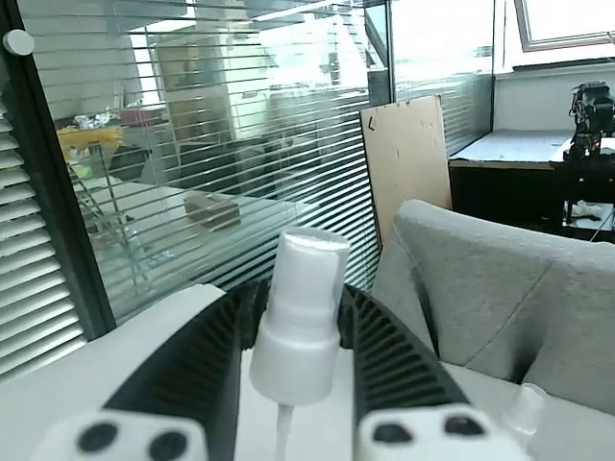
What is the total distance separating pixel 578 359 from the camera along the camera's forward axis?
45.2 centimetres

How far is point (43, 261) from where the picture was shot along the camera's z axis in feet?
2.015

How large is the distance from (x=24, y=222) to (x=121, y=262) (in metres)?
0.180

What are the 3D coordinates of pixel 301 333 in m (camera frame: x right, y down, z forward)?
(-0.004, 0.029, 0.124)

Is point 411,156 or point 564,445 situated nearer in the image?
point 564,445

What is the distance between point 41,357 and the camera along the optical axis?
2.050ft

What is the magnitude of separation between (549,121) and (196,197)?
1.815 meters

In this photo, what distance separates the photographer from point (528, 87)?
2.019 m

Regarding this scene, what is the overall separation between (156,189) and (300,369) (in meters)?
0.719

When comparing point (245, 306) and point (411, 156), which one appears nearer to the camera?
point (245, 306)

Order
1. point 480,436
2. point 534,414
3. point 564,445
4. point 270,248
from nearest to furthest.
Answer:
point 480,436, point 534,414, point 564,445, point 270,248

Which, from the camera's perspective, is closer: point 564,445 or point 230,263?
point 564,445

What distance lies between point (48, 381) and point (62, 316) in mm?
109

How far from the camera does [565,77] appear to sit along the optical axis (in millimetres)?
1948

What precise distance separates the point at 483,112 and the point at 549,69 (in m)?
0.380

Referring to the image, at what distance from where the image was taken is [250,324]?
4.68 inches

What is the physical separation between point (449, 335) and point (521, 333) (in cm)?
9.3

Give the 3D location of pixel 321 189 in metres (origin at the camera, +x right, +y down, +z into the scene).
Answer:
(0.015, -0.107, 1.120)

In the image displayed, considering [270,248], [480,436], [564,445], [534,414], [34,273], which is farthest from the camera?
[270,248]

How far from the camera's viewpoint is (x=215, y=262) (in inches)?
35.52

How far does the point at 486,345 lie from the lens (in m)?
0.533

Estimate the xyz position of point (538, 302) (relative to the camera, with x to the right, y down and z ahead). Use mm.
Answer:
(239, 77, 466)

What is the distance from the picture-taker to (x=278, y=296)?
0.410ft
